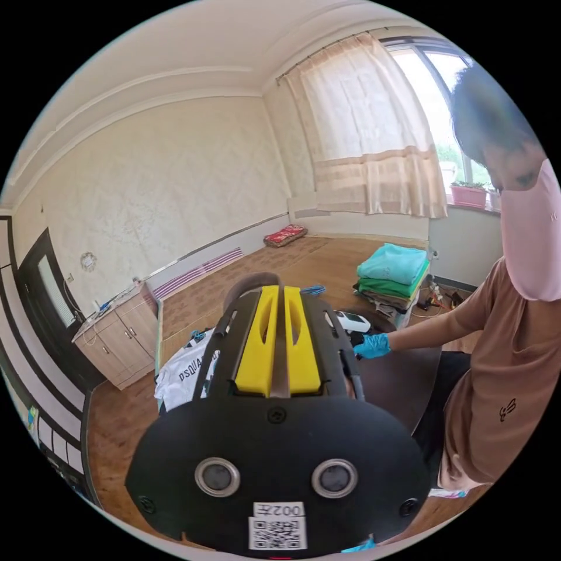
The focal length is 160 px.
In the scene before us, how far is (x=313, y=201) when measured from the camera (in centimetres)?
218.5

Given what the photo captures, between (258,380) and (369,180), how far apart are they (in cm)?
205.9

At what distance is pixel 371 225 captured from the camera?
1684mm

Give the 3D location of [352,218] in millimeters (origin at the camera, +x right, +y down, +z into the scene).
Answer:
(860, -830, 1834)

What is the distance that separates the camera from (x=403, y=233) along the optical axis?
1.431 meters

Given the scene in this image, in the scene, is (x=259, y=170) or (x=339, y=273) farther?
(x=259, y=170)

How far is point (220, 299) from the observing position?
140.9 cm

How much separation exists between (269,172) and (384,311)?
2.517 m

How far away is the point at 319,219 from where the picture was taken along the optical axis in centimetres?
222.5

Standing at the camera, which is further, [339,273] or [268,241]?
[268,241]

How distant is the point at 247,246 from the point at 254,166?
1241 millimetres

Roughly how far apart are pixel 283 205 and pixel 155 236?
1.953 metres

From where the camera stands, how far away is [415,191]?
1.107 m

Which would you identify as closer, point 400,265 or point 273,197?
point 400,265

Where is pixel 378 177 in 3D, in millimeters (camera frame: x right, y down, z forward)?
(1028, -1144, 1358)

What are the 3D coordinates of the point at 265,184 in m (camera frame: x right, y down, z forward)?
(-0.259, -1.555, 2.255)

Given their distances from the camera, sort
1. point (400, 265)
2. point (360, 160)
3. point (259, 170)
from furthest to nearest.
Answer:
1. point (259, 170)
2. point (360, 160)
3. point (400, 265)

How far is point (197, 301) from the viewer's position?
149.9 centimetres

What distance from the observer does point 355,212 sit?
1.769m

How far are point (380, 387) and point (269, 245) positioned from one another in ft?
7.265

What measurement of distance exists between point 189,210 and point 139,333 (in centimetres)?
159.1

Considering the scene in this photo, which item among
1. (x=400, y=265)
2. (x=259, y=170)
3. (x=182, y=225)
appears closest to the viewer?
(x=400, y=265)

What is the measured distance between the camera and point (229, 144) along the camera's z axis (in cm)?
174.5
